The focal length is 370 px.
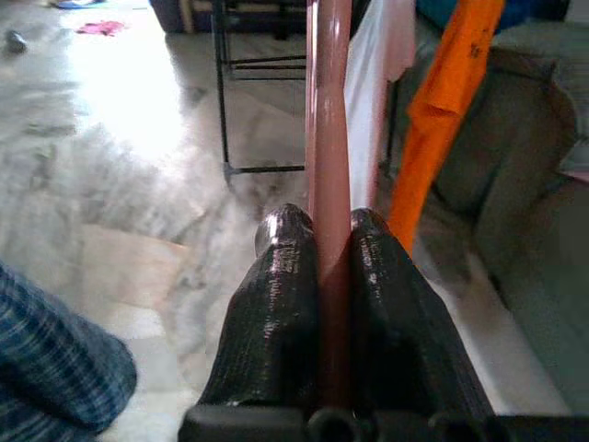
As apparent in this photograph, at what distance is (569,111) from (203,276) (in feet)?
2.612

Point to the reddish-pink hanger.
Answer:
[329,110]

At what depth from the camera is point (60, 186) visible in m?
1.064

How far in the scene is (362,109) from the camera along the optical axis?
0.606 meters

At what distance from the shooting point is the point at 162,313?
2.687 feet

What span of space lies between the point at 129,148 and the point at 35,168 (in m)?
0.267

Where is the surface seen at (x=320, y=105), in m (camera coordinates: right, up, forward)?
(0.006, 0.028, 0.092)

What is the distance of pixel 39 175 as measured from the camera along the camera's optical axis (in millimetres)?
1091

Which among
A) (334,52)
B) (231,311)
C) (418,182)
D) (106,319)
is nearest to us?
(231,311)

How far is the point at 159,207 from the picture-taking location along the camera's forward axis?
1026 mm

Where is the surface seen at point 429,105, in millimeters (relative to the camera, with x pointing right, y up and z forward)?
(187, 157, 525)

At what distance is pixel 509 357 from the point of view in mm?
818

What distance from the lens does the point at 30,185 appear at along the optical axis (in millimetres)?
1062

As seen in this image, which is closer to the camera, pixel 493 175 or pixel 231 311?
pixel 231 311

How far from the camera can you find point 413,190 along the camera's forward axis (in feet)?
2.149

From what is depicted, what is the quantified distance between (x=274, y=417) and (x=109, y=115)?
4.858 feet

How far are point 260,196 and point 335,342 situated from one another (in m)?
1.014

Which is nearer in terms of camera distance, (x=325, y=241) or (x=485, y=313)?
(x=325, y=241)
